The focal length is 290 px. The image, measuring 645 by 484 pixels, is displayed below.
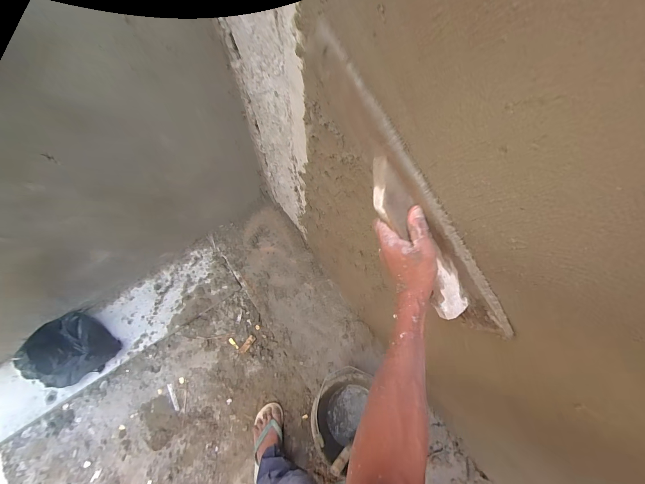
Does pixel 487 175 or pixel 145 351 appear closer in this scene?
pixel 487 175

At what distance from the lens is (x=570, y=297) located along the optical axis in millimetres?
315

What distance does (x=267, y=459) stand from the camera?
1.025 m

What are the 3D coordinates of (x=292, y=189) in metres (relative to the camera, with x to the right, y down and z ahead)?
(-0.113, -0.194, 1.092)

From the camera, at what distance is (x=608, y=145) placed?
0.699ft

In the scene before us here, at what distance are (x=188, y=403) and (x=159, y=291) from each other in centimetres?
51.3

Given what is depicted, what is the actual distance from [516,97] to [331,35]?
0.259m

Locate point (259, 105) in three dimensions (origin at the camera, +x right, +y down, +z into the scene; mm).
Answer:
(-186, -402, 867)

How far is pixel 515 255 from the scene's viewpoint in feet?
1.130

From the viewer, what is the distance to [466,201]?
1.189 ft

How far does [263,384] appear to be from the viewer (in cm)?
125.3

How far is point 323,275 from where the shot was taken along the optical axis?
4.356ft

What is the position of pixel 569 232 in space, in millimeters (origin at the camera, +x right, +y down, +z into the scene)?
(232, -9, 276)

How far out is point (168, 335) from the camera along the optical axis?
1.320 meters

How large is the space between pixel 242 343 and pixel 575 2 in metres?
1.400

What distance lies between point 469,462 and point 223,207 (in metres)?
1.538

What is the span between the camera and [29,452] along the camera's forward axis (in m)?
1.217

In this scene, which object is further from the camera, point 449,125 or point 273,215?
point 273,215

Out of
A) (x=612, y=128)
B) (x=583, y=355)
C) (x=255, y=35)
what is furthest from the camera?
(x=255, y=35)

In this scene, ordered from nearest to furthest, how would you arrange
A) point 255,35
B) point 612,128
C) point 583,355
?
point 612,128 < point 583,355 < point 255,35

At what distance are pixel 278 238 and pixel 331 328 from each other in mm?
494

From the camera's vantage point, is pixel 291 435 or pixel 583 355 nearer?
pixel 583 355

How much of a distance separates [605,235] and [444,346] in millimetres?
817
